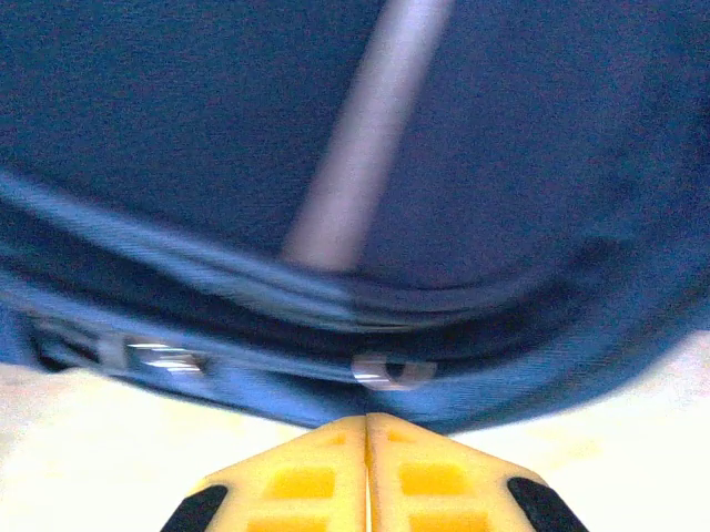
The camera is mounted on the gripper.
How far from the camera would you say the surface at x=463, y=474 is, in inches? Leave out the unit. 2.7
How far off is the surface at x=497, y=478 from whoever took this picture, in inches? Leave out the unit. 2.5
Distance to the surface at x=620, y=436 exceeds distance to the surface at x=348, y=480 by how much, in inches? Leave out the unit. 4.1
Depth of the surface at x=357, y=503 from the viewer, in inches? Leave out the unit. 2.4
Tell me how far into the scene the surface at x=634, y=415 sits, measured from the camera. Report lengths in inches. Leave out the unit. 6.7
Give me the depth of the surface at x=21, y=369. Report lengths in inches. Leave out the unit. 7.5
how far is the surface at x=497, y=478 from the surface at x=620, y=436 in real life
Report lengths in inches. Leave out the unit. 5.5
